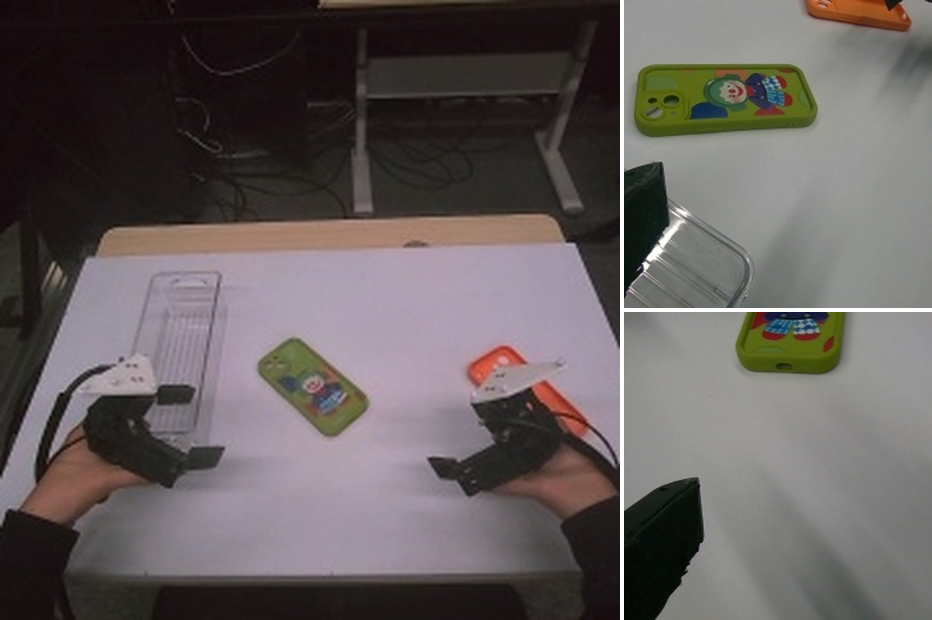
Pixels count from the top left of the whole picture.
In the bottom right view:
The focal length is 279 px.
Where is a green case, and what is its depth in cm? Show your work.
Position in the image: (793, 341)
Opposite edges: (736, 343), (841, 343)
Apparent size = 841 - 736 = 105 px
Real size ≈ 7.5 cm
Depth = focal length × real size / apparent size = 279 × 7.5 / 105 = 19.9 cm
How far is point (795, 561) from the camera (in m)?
0.14
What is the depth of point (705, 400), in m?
0.20
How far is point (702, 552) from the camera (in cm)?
15.2
